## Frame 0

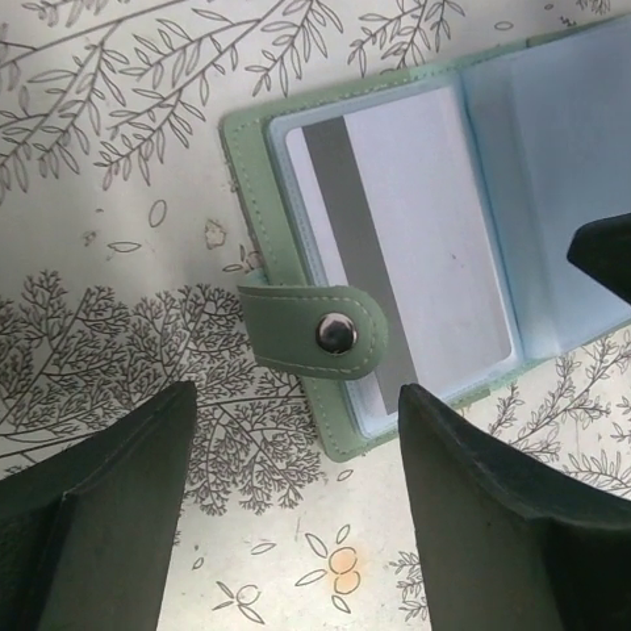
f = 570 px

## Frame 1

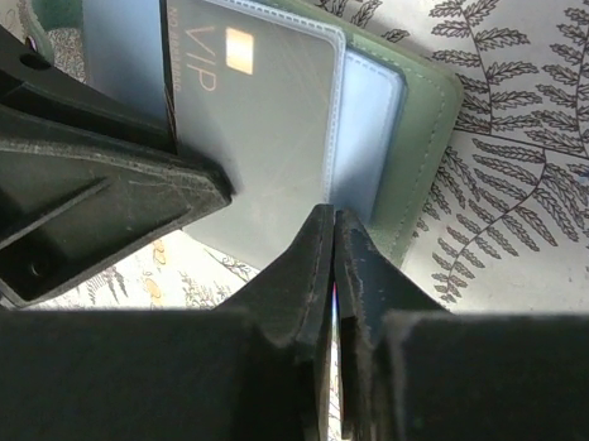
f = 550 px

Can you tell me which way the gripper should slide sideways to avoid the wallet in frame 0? Left.
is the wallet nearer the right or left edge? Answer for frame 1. Right.
